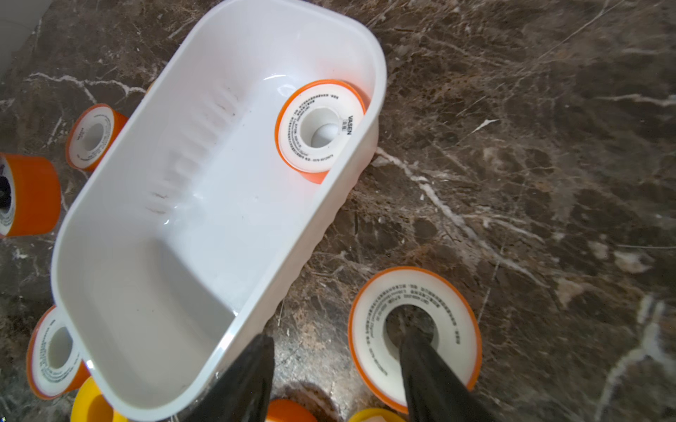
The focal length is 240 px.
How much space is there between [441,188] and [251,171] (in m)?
0.16

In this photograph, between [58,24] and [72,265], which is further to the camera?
[58,24]

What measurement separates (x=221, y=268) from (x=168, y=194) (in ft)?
0.27

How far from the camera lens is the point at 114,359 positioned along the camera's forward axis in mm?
146

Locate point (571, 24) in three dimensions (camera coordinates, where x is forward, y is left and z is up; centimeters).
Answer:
(17.0, -16.9, 12.5)

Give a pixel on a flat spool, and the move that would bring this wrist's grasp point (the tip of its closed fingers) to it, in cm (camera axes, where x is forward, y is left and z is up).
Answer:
(413, 292), offset (4.5, -4.5, 0.5)

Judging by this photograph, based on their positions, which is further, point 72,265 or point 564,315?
point 72,265

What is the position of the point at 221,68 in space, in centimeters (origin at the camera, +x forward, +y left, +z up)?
(20.0, 9.8, 11.2)

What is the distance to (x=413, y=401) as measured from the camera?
8.4 centimetres

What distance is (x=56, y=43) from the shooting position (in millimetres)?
369

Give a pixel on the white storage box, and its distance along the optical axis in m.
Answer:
[183,182], 0.220 m

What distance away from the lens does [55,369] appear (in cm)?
20.3

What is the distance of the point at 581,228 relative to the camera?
14.3 cm

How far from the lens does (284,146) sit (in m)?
0.18

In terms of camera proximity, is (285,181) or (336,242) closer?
(336,242)

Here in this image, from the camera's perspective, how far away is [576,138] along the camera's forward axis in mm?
154

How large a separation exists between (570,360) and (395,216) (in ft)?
0.40

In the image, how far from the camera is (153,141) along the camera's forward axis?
7.39 inches

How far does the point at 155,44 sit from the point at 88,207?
0.784ft
